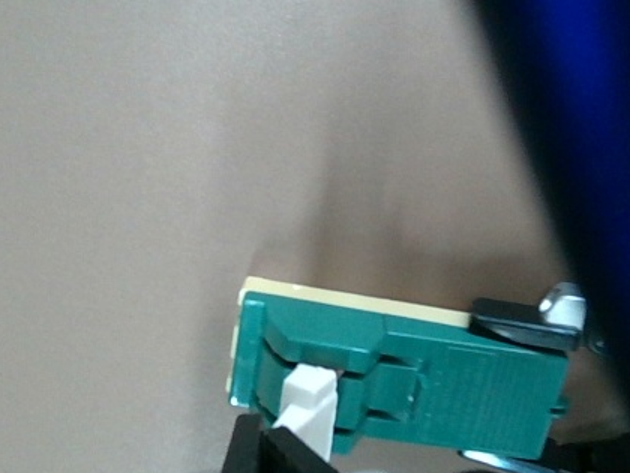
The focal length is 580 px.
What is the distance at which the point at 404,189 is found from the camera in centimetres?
21.9

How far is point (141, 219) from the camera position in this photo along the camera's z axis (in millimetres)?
223

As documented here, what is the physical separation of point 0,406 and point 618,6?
0.28m

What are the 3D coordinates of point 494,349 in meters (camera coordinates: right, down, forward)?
(0.062, 0.039, 0.201)

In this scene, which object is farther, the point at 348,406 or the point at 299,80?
the point at 299,80

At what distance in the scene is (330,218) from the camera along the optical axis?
22.1cm

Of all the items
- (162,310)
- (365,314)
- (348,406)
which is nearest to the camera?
(348,406)

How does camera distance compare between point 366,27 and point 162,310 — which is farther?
point 162,310

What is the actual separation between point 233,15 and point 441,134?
0.284 feet

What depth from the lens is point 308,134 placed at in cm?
21.5

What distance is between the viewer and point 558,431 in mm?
237

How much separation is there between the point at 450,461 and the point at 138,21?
212 mm

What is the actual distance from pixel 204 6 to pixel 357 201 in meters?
0.09

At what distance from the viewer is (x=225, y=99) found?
0.21m

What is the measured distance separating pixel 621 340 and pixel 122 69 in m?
0.21

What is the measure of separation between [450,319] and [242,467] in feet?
0.37

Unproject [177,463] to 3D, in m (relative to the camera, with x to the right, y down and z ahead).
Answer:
(-0.059, 0.097, 0.245)

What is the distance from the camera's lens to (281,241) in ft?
0.73

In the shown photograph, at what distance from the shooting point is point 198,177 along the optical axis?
0.22 m

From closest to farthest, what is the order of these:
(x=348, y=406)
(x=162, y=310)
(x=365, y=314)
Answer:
(x=348, y=406), (x=365, y=314), (x=162, y=310)

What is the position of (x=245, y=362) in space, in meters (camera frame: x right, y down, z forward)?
(-0.025, 0.044, 0.203)

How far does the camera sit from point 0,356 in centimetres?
23.7

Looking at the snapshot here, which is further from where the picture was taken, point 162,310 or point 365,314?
point 162,310
